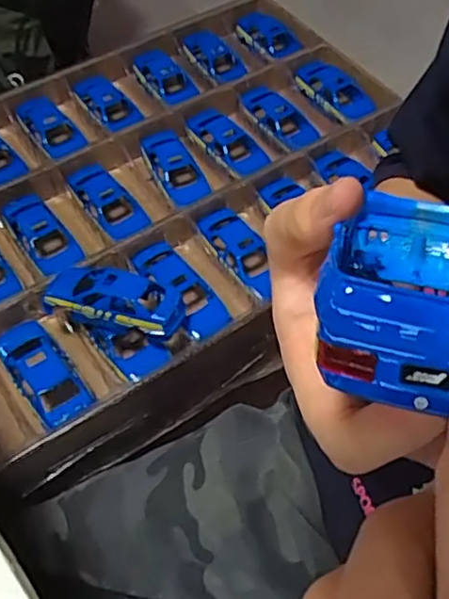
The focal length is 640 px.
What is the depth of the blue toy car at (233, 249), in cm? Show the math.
Edge pixels: (198, 221), (270, 296)
Physical size: about 11.2 cm
Apparent size = sqrt((270 - 198)^2 + (296 - 221)^2) = 104 px
Depth = focal length * physical size / apparent size = 640 * 11.2 / 104 = 68.9 cm
